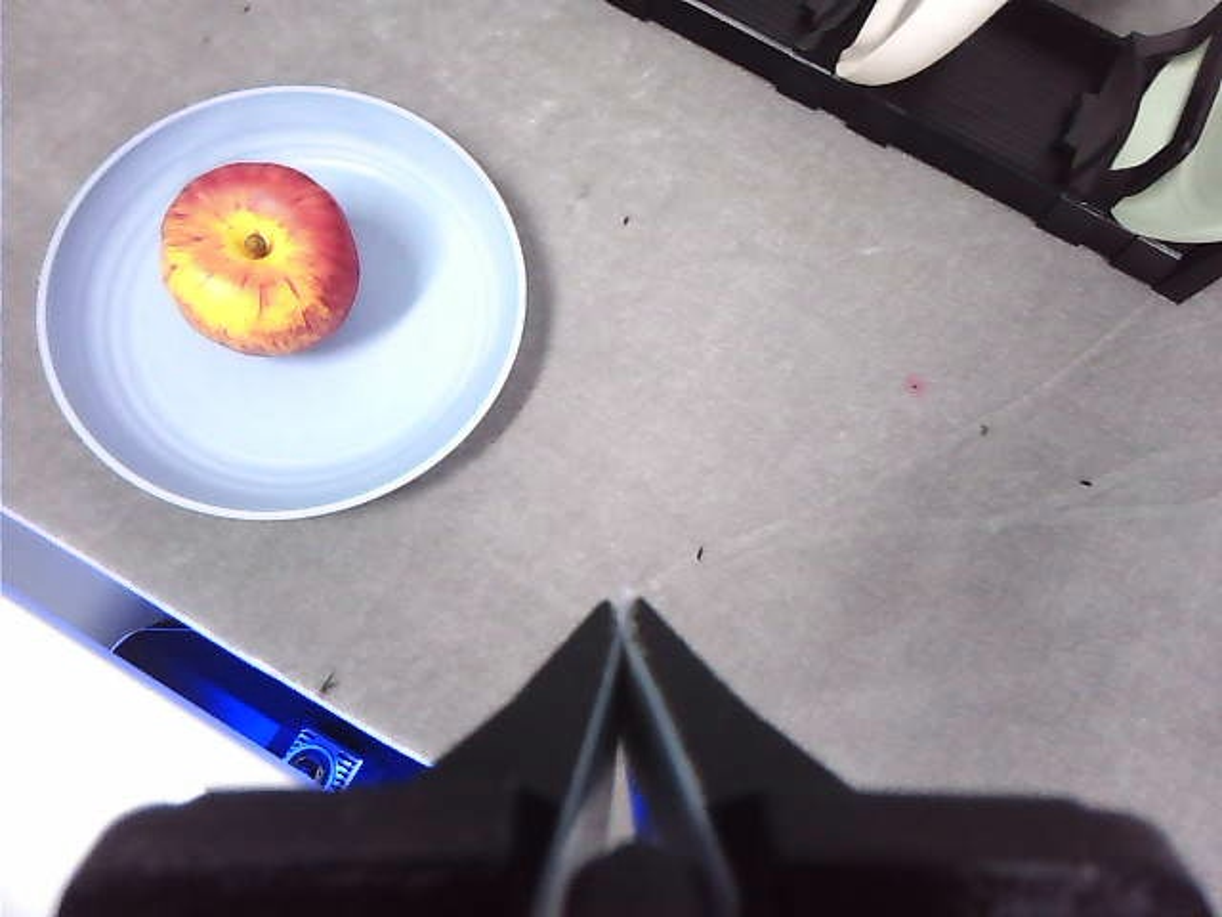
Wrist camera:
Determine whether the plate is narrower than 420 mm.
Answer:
yep
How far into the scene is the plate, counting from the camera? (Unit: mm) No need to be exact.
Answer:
369 mm
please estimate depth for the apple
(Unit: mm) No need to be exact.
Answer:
310 mm
